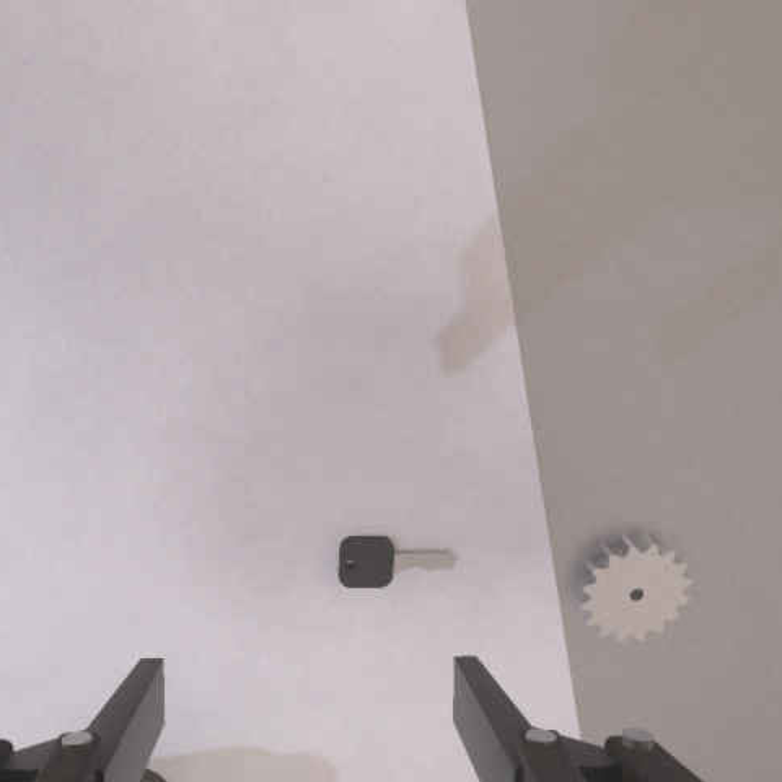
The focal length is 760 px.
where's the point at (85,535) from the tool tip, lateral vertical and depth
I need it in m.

Approximately 0.088 meters left, 0.007 meters up and 0.138 meters forward.

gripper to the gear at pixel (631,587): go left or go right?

Looks like right.

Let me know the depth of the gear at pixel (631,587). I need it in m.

Its depth is about 0.317 meters.

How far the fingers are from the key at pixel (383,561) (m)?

I estimate 0.149 meters.

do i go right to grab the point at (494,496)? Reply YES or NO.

YES

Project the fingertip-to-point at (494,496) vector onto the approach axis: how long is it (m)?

About 0.144 meters, forward only.

